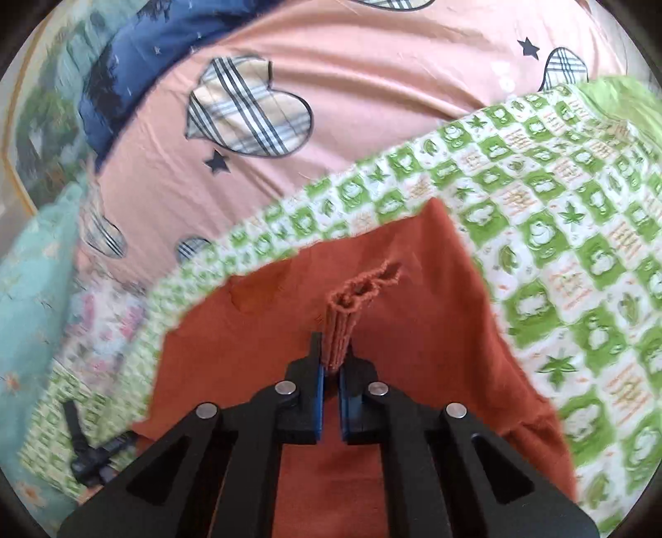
<question>closest to cam between the spot at 316,287 and the spot at 195,251?</question>
<answer>The spot at 316,287.</answer>
<question>How far does the camera sit from the spot at 320,313? Round it.</question>
<answer>9 inches.</answer>
<question>Checking: how far is the spot at 375,447 from the spot at 274,56? Round it.</question>
<answer>17 inches.</answer>
<question>depth from camera for the spot at 220,229
Round it.</question>
<answer>17 inches.</answer>
<question>Quick one: depth of the spot at 375,447? Round it.</question>
<answer>5 inches.</answer>
<question>how far away is the spot at 521,244 from the camera in this shot
Round it.</question>
<answer>6 inches.</answer>
<question>I'd like to know the distance between the spot at 195,251 and the spot at 220,229. Round it.</question>
<answer>4 inches.</answer>
